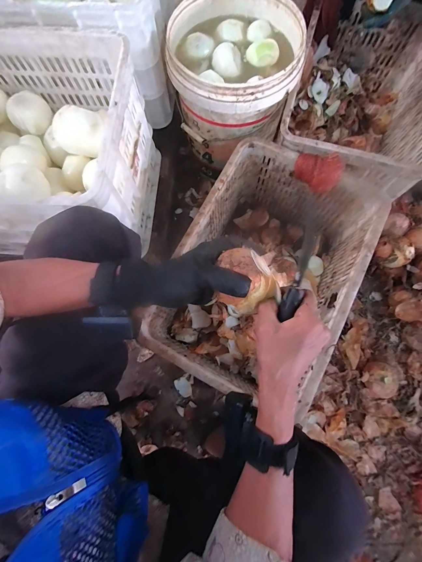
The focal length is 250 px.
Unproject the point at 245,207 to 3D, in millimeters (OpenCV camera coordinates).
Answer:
(111, -239, 816)

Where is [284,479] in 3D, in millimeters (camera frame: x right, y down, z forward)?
(72, 195, 248)

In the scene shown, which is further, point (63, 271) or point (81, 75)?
point (81, 75)

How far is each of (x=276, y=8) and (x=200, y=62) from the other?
0.672 ft

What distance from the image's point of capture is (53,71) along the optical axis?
1.708ft

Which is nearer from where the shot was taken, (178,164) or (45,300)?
(45,300)

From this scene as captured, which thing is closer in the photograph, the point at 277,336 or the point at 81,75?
the point at 277,336

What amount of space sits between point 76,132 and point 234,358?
0.604 metres

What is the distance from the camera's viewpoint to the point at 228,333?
619 millimetres

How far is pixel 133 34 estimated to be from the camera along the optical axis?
512mm

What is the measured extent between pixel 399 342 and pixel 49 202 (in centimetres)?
88.8

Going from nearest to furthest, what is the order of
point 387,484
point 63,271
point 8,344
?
point 63,271 → point 8,344 → point 387,484

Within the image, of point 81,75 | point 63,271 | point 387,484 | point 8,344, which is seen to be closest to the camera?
point 63,271

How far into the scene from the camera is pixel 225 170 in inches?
22.16

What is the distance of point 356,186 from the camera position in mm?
556

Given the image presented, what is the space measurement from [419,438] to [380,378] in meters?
0.178

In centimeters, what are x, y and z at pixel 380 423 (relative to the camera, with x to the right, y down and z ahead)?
(45.0, 37.9, 66.9)

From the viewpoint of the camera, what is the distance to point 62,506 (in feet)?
0.719

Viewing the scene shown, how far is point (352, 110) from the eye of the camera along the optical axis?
732 mm

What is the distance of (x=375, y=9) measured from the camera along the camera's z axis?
563mm

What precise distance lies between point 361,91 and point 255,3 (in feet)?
1.356

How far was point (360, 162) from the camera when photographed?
563 millimetres

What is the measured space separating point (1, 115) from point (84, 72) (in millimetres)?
219
